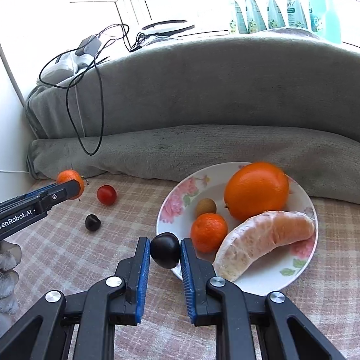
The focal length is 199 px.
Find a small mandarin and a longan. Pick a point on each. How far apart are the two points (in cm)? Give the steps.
Small mandarin: at (208, 232), depth: about 18.5 cm
Longan: at (205, 207), depth: about 22.6 cm
Offset in the image plane: about 2.2 cm
Depth offset = 22.6 - 18.5 = 4.1 cm
Total distance = sqrt(offset in the image plane^2 + depth offset^2) = sqrt(2.2^2 + 4.1^2) = 4.7 cm
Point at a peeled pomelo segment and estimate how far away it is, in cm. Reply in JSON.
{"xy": [264, 238], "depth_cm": 15.6}
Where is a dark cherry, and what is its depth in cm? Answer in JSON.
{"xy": [165, 250], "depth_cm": 11.7}
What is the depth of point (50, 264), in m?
0.25
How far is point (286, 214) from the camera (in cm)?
15.3
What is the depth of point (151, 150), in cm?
28.7
